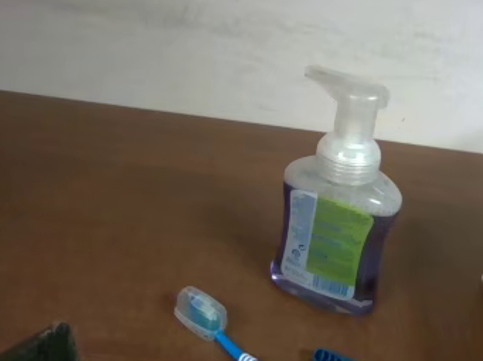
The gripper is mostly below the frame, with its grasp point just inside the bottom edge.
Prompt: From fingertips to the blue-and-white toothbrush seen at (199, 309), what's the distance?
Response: about 8.8 inches

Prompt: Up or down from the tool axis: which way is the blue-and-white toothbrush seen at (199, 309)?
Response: down

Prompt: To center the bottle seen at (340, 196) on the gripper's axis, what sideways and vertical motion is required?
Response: right 0.9 inches, down 2.5 inches

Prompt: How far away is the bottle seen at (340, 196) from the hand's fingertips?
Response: about 7.9 inches

